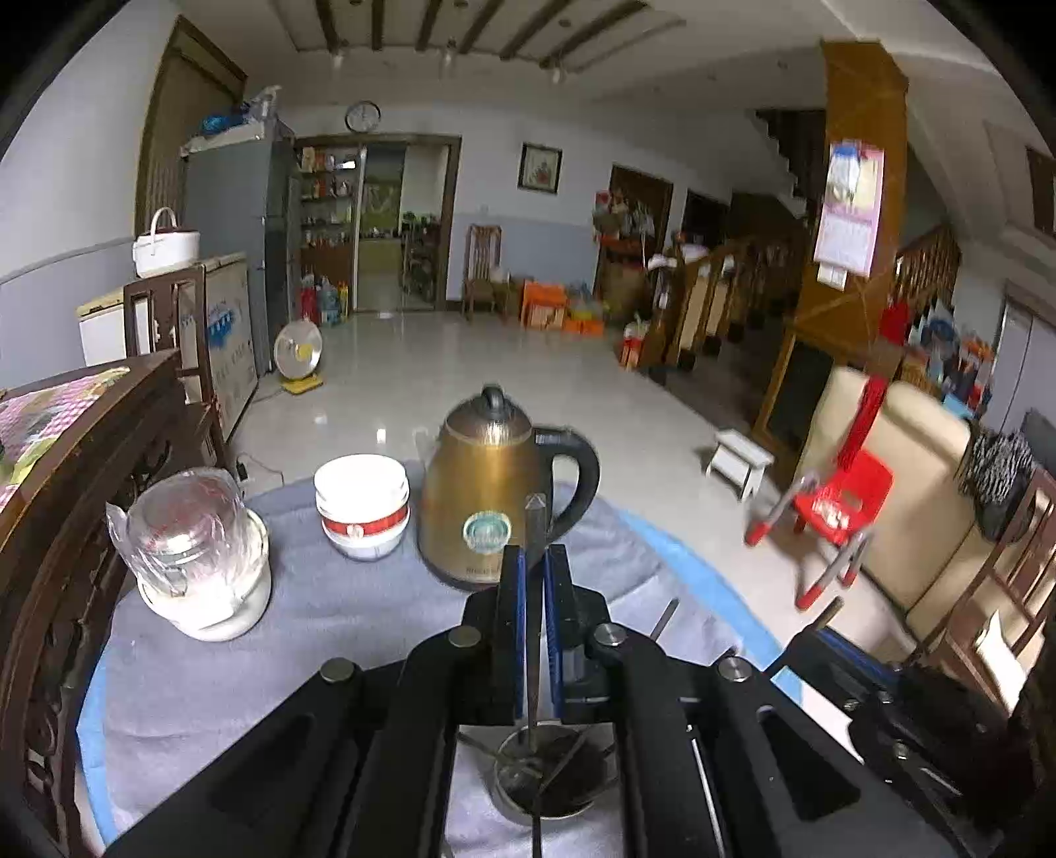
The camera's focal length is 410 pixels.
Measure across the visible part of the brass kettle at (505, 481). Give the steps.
True size ≈ 20.6 cm
Endpoints: (449, 578), (538, 426)
Size in the image = sqrt((538 - 449)^2 + (578 - 426)^2) = 176 px
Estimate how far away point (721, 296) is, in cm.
292.8
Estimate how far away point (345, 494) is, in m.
0.435
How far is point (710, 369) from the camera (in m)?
2.913
